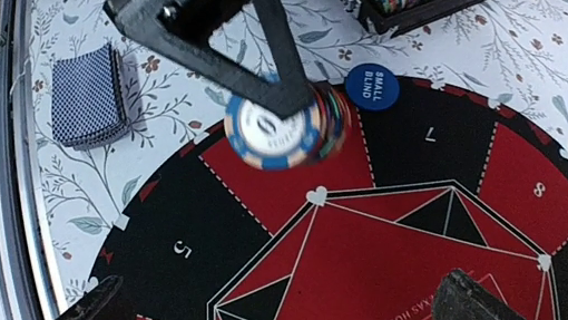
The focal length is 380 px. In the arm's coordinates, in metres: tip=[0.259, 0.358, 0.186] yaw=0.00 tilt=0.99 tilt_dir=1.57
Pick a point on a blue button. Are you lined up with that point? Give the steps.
Blue button: at (372, 85)
Going straight down, the gripper lands at: (285, 307)
Gap right in the image ≈ 0.080 m
Gap up in the image ≈ 0.179 m
Image right, in the arm's axes = (cos(yaw), sin(yaw)) = (cos(0.00), sin(0.00)) = (1.000, 0.000)
Image up, in the arm's axes = (-sin(yaw), cos(yaw)) = (0.000, 1.000)
Move = gap right × image right + gap up × image up = 0.080 × (1.000, 0.000) + 0.179 × (0.000, 1.000) = (0.080, 0.179) m
Goal = tip + move = (0.259, 0.358) + (0.080, 0.179) = (0.339, 0.537) m
Length of the move = √(0.080² + 0.179²) = 0.196 m
Lined up (within 0.02 m)? 0.196 ≥ 0.02, so no
